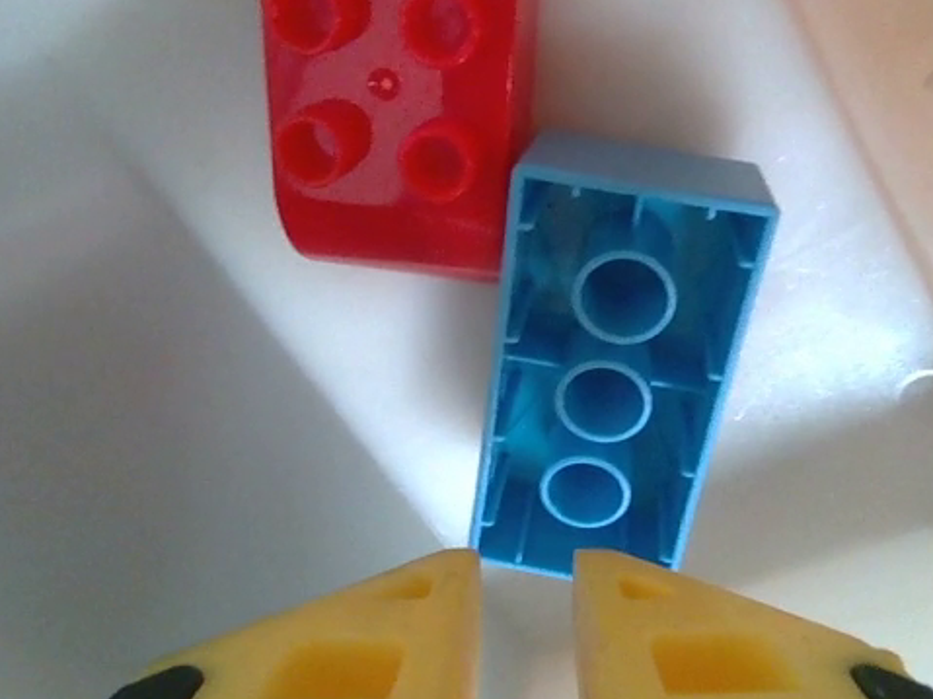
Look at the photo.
### if the hand moves 4.1 cm straight ahead, does it still fall short of the red brick @ 394,94
No.

### Moving forward 6.5 cm along where it's aimed, does the hand stay short of the white bin @ 94,405?
No.

### Would the tool's pointing direction hit within 1 cm of the upturned blue brick @ 620,357?
No.

### To center the gripper on the red brick @ 394,94, go left or right? Tell me briefly.
That's left.

### Measure how far the red brick @ 394,94 sits above or below the gripper's centerline in the wrist view. Tell me briefly.
That's 5.4 cm up, gripper frame.

### How far must the end effector move forward until its tips are level with the upturned blue brick @ 620,357? Tell me briefly.
2.0 cm more.

### What left-right shift would put the TCP in line with the white bin @ 94,405? Tell me briefly.
7.5 cm left or so.

